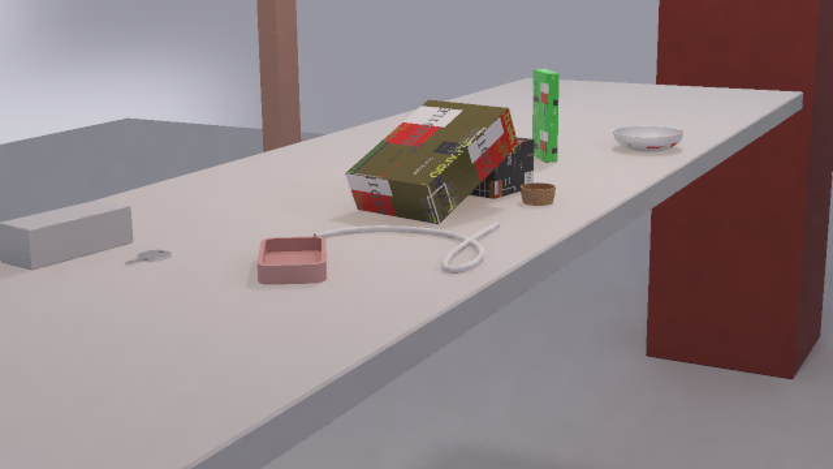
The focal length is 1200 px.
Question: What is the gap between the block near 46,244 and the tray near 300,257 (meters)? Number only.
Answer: 0.14

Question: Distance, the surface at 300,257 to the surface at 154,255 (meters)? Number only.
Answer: 0.13

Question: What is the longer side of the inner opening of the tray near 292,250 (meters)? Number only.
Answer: 0.08

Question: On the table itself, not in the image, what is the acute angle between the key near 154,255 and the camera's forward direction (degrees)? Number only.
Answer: 35

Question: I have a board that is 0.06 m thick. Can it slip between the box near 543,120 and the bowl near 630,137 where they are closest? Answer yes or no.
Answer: yes

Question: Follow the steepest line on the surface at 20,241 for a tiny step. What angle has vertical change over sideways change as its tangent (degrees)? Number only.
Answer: 90

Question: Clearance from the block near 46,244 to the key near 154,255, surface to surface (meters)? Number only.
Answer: 0.04

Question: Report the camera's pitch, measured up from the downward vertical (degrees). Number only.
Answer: 76

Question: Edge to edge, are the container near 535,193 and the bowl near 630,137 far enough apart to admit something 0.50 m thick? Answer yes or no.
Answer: no

